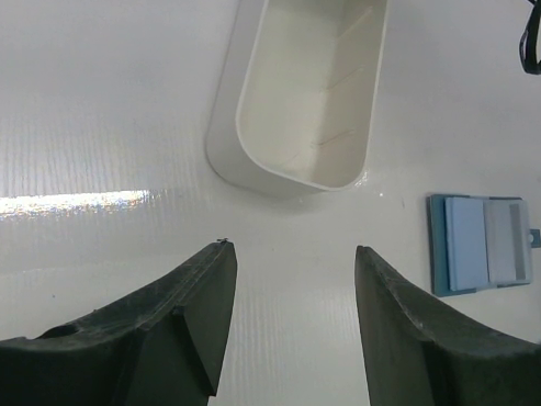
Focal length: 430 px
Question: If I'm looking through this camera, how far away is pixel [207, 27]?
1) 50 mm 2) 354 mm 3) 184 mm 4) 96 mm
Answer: 2

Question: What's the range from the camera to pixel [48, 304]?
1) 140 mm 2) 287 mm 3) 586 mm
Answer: 2

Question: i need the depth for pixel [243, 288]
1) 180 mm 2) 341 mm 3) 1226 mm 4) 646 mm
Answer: 2

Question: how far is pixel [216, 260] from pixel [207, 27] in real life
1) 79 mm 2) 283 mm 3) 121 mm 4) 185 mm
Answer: 2

